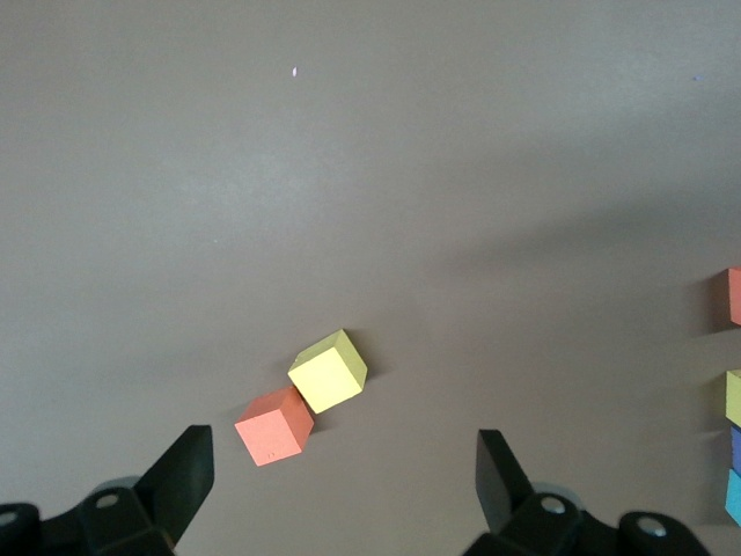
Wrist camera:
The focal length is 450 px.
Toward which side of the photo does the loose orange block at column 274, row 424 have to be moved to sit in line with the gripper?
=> Right.
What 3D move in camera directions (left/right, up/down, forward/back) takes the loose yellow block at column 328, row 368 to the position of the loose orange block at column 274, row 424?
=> Left by 63 millimetres / down by 67 millimetres / forward by 21 millimetres.
